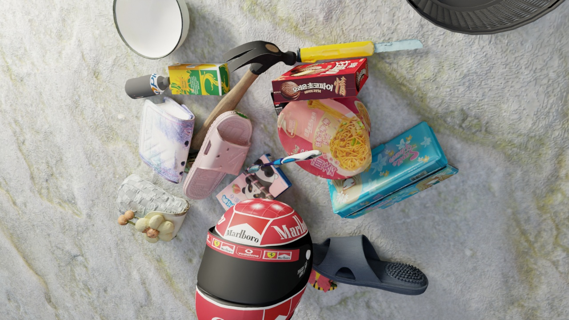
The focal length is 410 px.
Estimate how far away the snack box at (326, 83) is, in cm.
70.3
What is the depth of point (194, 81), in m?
0.821
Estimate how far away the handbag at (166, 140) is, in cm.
88.9
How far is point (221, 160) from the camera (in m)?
0.826
